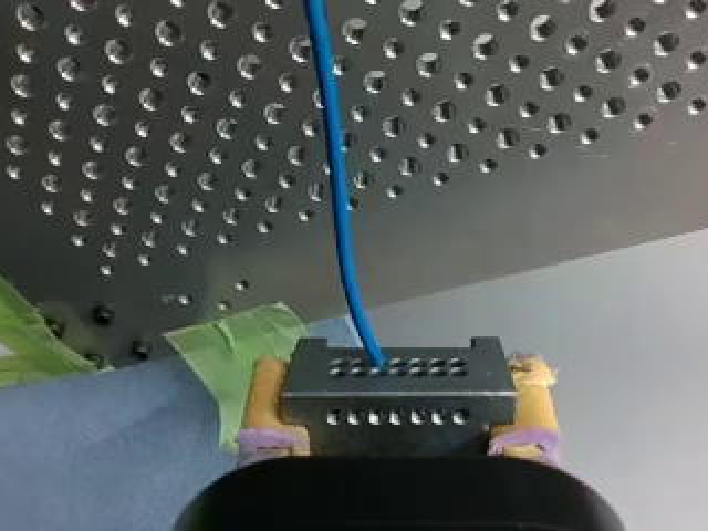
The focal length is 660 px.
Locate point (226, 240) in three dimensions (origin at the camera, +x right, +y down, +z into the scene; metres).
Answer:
(-0.057, -0.011, 0.305)

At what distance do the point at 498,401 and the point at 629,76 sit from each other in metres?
0.174

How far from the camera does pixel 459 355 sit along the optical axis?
0.123 meters

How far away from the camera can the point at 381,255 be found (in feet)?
1.007

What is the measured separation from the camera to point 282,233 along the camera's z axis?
0.298 metres

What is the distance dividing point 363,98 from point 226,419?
0.700 feet

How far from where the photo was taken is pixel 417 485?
8.1cm

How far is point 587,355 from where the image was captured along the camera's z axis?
1.233ft

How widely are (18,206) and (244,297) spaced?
0.103m

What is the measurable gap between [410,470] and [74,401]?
388 mm

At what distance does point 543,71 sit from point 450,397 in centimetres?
16.5

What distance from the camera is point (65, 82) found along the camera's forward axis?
0.813 ft

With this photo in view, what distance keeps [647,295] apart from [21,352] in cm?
33.5

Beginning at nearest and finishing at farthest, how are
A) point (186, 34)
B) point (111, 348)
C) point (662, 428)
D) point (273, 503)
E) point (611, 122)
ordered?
point (273, 503)
point (186, 34)
point (611, 122)
point (111, 348)
point (662, 428)

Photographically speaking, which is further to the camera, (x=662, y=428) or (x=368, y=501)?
(x=662, y=428)

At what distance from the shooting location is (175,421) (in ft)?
1.422

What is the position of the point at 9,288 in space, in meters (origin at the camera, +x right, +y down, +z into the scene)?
(-0.163, 0.011, 0.328)

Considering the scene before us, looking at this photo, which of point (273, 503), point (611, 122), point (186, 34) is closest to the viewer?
point (273, 503)

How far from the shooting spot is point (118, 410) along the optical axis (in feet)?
1.404

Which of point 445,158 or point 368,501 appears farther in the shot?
point 445,158

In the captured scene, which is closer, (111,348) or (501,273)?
(501,273)

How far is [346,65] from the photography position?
0.242m

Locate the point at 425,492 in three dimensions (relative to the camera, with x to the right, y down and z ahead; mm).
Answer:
(9, 28, 80)
